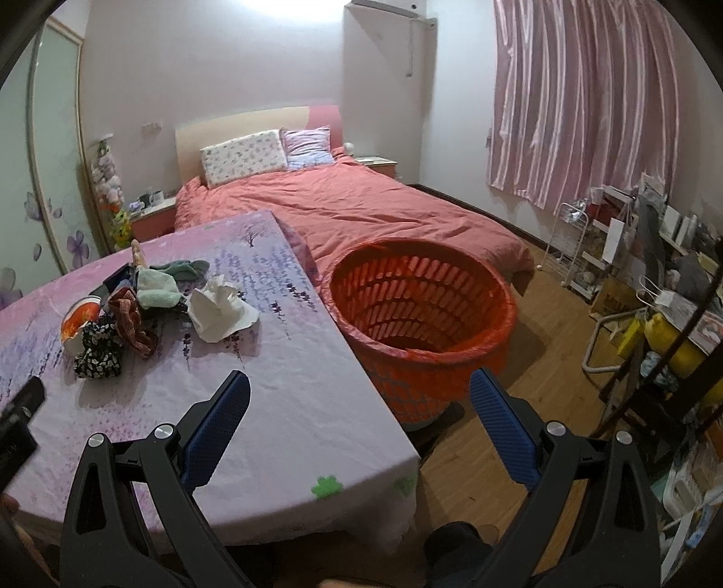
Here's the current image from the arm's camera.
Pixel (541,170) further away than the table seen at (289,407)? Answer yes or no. Yes.
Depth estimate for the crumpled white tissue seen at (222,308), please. Around 0.27 m.
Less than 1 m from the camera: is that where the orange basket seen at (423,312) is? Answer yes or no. Yes.
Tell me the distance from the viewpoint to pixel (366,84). Around 2.20 m.
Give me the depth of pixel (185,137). Around 1.64 m.
